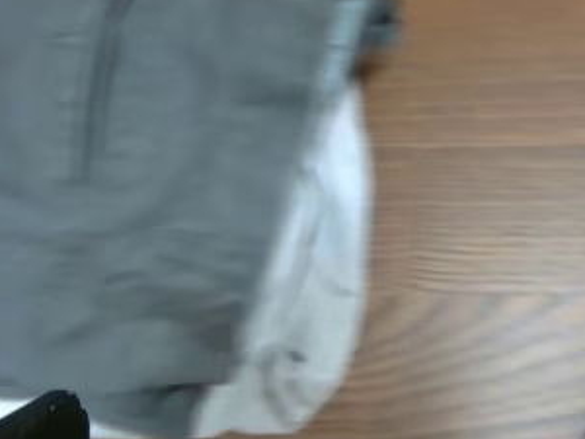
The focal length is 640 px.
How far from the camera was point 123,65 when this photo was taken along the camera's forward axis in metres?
0.306

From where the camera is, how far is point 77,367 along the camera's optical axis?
0.271 m

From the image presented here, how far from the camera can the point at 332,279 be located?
1.131ft

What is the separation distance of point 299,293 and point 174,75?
128 millimetres

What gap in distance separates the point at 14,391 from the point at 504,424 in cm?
24.2

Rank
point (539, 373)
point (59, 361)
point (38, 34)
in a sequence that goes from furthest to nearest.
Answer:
point (539, 373), point (38, 34), point (59, 361)

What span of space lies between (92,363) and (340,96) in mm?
189

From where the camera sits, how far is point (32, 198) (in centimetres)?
30.2

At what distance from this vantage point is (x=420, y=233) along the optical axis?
0.371 meters

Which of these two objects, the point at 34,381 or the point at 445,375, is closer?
the point at 34,381

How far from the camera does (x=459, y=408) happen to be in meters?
0.344

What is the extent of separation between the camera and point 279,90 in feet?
0.961

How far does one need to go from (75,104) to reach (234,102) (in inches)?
2.89

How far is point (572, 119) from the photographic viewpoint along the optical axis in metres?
0.369

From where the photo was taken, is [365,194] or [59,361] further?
[365,194]

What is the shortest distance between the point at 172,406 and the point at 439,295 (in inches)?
6.26

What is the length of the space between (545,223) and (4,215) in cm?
28.3

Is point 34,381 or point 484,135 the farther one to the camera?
point 484,135

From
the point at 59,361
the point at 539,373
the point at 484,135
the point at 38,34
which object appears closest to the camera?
the point at 59,361

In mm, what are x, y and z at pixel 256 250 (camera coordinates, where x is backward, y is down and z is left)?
(-287, 14, 15)

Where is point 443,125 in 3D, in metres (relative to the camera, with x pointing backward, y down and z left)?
(-0.383, -0.058, -0.094)

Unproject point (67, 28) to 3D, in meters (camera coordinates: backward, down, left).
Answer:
(-0.306, -0.090, 0.104)

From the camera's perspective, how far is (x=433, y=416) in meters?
0.346
